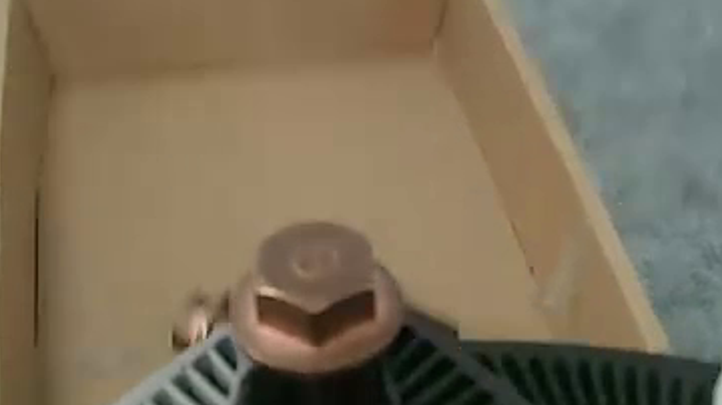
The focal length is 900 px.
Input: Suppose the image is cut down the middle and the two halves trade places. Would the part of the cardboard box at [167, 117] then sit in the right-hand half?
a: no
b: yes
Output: b: yes
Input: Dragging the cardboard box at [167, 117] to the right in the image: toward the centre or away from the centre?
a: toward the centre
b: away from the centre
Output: a: toward the centre
